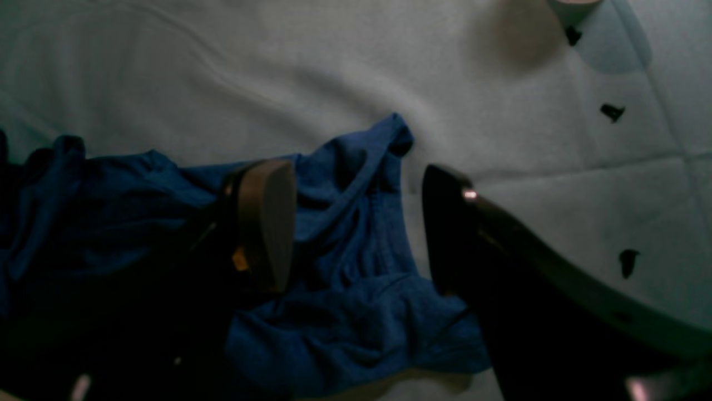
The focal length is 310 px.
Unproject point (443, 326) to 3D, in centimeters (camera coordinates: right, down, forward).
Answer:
(5.0, 7.2, 17.6)

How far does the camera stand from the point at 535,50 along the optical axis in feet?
0.826

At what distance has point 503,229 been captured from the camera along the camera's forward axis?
72mm

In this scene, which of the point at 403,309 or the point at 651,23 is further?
the point at 651,23

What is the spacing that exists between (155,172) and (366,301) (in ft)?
0.622

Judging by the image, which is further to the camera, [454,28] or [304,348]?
[454,28]

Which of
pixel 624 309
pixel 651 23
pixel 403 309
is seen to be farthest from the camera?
pixel 651 23

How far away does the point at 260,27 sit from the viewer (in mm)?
283

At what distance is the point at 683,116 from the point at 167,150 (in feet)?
1.348

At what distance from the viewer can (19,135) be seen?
0.272 meters

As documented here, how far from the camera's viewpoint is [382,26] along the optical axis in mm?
273

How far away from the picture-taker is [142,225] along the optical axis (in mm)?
219

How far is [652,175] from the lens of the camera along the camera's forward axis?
8.61 inches

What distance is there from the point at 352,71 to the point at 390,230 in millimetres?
143

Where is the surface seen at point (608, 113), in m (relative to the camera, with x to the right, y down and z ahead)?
(0.194, -0.067, 0.233)

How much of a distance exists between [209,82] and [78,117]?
12.4cm

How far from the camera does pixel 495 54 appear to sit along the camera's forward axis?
10.02 inches

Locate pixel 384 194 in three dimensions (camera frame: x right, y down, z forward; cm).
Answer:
(2.0, -0.5, 22.4)

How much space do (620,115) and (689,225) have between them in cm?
9.0

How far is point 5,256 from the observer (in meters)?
0.217

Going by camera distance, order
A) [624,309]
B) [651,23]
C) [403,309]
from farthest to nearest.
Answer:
1. [651,23]
2. [403,309]
3. [624,309]

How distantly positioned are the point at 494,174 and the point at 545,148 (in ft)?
0.145

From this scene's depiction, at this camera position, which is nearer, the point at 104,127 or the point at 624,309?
the point at 624,309
